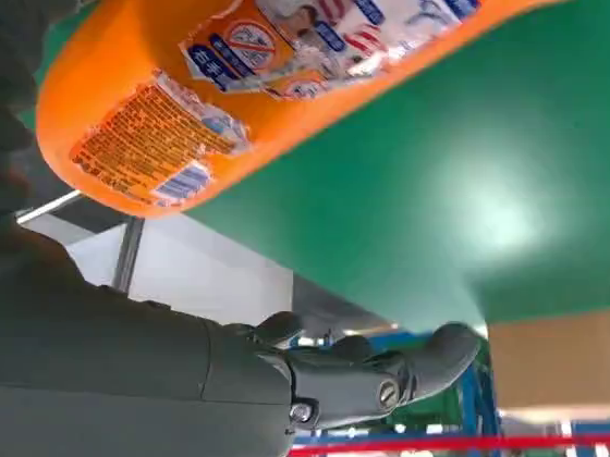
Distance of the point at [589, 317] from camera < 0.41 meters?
nope
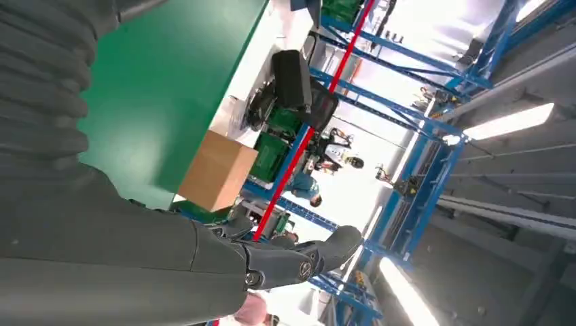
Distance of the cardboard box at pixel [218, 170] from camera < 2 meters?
yep
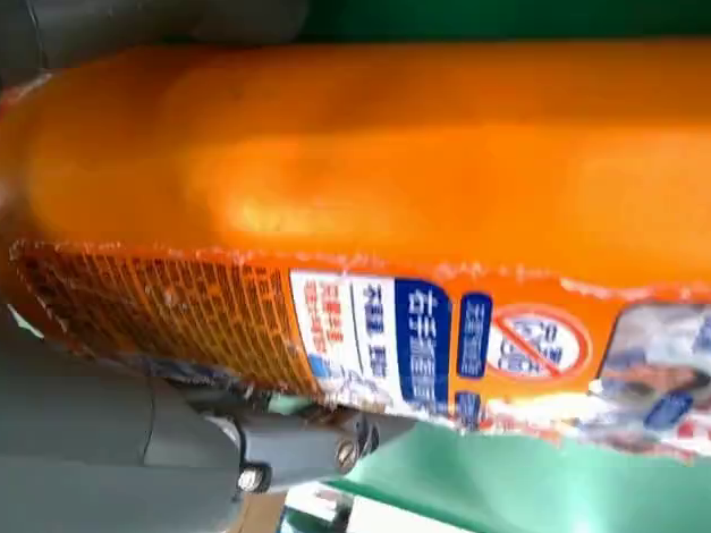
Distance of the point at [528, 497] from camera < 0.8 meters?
yep
